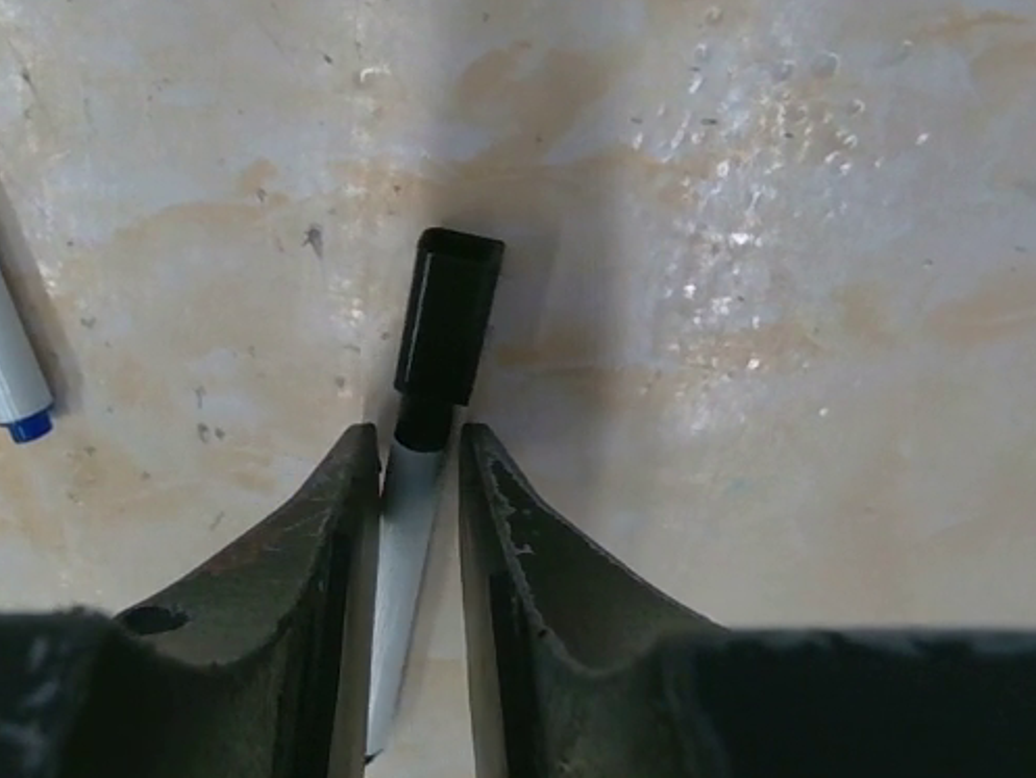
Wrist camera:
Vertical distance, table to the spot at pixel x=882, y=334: 0.0 in
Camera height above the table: 5.2 in
